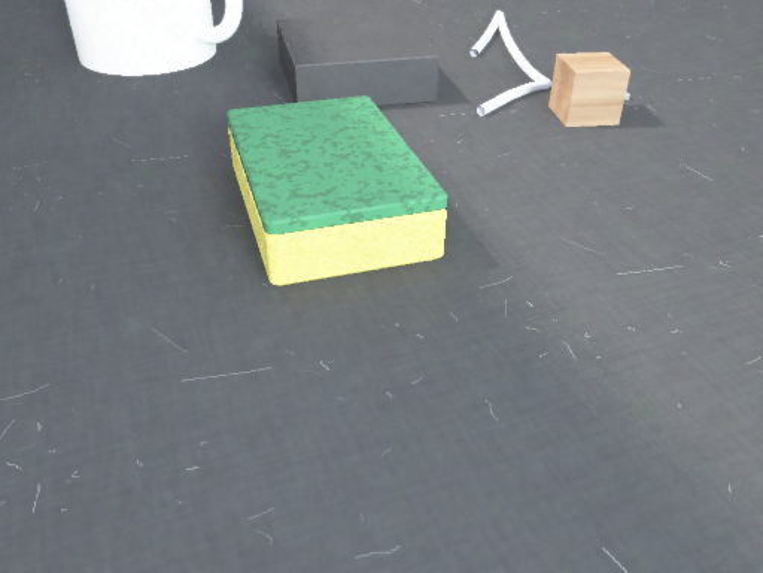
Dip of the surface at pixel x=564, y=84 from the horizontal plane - 90 deg
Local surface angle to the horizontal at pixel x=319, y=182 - 0 deg
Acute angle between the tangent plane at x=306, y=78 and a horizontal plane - 90 deg
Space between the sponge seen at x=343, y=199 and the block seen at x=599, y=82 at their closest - 113 millimetres
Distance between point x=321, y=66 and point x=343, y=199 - 156 millimetres
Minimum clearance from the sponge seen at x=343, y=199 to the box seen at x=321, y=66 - 54 millimetres
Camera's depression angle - 36 deg
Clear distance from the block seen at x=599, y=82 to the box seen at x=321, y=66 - 66 millimetres
